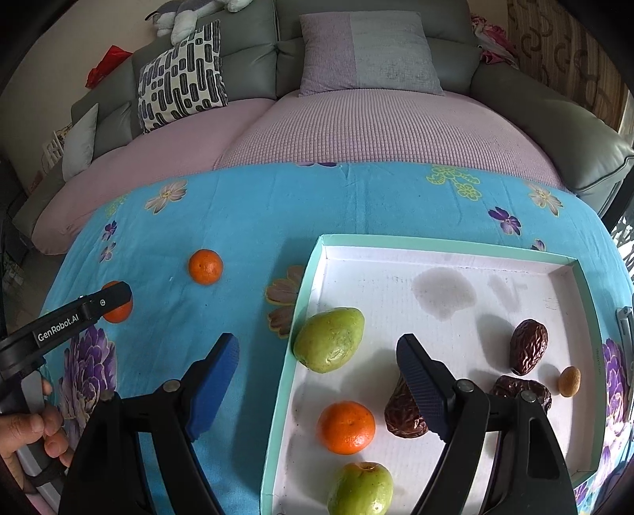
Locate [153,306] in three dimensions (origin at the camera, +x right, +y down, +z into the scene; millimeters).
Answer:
(-175, 37, 219)

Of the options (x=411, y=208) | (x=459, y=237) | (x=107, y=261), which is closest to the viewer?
(x=459, y=237)

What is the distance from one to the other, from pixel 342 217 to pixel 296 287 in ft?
0.30

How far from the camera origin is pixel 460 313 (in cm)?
17.2

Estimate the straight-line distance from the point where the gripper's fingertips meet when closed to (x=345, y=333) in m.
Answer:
0.03

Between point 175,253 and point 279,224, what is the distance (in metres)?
0.13

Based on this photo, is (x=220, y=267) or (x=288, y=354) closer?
(x=288, y=354)

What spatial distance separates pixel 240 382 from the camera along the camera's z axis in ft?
0.55

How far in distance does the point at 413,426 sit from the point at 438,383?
6.2 cm

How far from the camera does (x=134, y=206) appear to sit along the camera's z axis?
333 mm

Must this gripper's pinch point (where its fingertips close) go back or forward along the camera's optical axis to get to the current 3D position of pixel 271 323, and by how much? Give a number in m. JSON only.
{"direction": "forward", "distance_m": 0.066}

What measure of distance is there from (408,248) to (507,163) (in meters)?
0.32

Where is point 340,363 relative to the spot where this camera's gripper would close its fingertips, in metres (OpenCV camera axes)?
(0.014, 0.021, 0.018)

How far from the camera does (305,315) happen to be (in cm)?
17.5

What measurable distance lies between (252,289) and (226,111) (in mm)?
674

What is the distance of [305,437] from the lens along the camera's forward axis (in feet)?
0.46

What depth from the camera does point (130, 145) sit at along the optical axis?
634mm

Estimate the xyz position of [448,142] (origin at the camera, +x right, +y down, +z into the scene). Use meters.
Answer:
(0.223, -0.218, 0.321)

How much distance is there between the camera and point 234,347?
10.5cm

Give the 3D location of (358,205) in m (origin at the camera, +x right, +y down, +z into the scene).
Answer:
(0.047, -0.073, 0.255)

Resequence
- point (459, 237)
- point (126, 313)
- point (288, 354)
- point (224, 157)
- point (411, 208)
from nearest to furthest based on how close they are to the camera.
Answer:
point (288, 354) → point (126, 313) → point (459, 237) → point (411, 208) → point (224, 157)

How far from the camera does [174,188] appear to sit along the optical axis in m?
0.34

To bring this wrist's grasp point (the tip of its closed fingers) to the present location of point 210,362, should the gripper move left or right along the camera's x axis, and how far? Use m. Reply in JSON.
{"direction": "left", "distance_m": 0.043}

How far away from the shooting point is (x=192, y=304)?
21.6 centimetres

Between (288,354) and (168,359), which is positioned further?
(168,359)

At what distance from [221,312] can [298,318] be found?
0.276ft

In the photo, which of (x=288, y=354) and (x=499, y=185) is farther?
(x=499, y=185)
